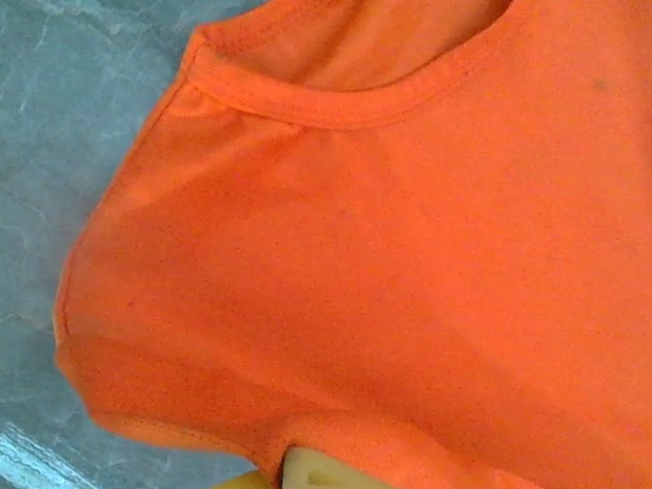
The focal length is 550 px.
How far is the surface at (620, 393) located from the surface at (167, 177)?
Close to 242 mm.

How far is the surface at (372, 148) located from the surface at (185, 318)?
Close to 102 mm.

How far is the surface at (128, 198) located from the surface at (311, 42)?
Close to 93 mm.

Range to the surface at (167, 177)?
Maybe 199 mm.

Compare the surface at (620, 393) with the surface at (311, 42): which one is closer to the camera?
That would be the surface at (311, 42).

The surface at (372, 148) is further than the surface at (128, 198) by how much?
The surface at (372, 148) sits 35 mm further back.

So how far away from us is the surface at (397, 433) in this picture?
Somewhere near 239 mm.

